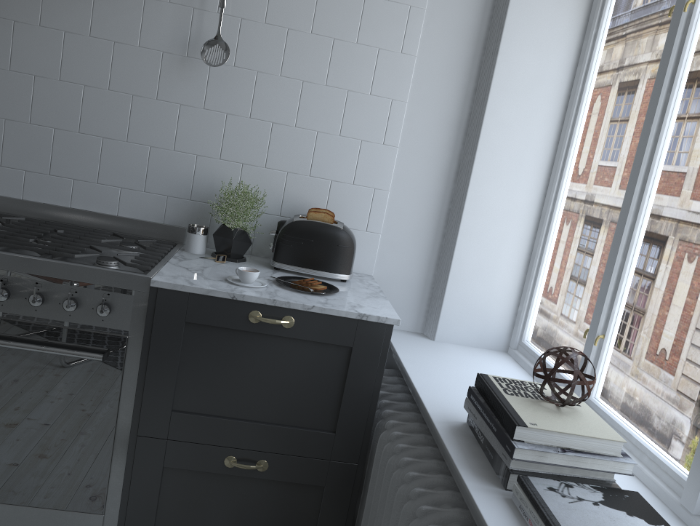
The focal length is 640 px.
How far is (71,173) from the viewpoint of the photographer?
2.33 m

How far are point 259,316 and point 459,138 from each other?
1.09 m

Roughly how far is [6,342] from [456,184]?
1.61m

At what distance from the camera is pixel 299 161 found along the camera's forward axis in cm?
240

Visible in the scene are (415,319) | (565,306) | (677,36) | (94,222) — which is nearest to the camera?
(677,36)

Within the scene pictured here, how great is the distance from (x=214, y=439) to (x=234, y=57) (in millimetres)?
1321

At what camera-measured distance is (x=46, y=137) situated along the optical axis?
2297 millimetres

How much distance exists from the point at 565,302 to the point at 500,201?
45 centimetres

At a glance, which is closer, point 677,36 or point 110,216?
point 677,36

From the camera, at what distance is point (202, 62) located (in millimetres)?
2302

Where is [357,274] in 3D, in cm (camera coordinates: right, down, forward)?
(3, 4, 248)

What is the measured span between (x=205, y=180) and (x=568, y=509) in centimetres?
167

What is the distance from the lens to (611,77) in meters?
2.16

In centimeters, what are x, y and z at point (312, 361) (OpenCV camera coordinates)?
(-11, 29, 192)

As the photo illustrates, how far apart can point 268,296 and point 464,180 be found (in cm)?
95

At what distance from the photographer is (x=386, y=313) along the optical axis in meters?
1.95

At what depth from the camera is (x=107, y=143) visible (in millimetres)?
2322

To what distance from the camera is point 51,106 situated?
2280mm

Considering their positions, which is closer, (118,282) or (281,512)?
(118,282)

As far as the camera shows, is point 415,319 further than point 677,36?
Yes

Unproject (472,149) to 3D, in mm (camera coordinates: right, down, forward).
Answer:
(453, -420, 2395)

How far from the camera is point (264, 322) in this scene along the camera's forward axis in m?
1.87

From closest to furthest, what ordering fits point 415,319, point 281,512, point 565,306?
point 281,512 < point 565,306 < point 415,319
